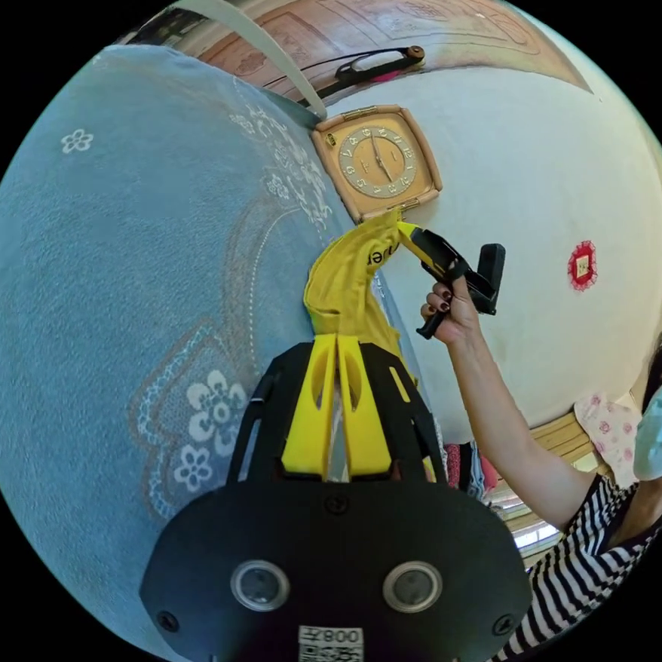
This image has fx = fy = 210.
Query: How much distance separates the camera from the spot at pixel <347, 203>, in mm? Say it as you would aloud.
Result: five hundred eighty-nine millimetres
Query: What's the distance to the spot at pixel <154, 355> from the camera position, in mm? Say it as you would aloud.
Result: seventy-two millimetres
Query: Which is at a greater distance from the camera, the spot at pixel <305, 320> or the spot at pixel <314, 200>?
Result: the spot at pixel <314, 200>
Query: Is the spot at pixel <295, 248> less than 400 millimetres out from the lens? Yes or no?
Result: yes
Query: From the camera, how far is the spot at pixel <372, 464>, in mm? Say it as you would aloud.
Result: fifty-nine millimetres
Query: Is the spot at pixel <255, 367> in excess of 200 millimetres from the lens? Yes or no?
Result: no
